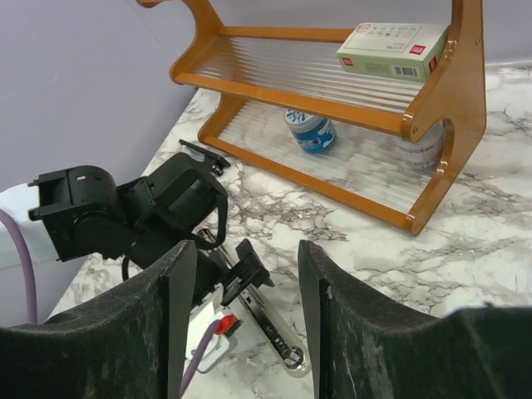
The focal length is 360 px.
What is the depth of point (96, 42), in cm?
77.8
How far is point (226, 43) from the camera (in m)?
0.671
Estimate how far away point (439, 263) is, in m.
0.427
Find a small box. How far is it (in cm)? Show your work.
Location: (387, 50)
Edges: (337, 50), (441, 53)
Apparent size = √((441 - 337)² + (53 - 50)²) = 104 px
Real size ≈ 11.6 cm
Distance = focal length · real size / apparent size = 360 · 11.6 / 104 = 40.2 cm
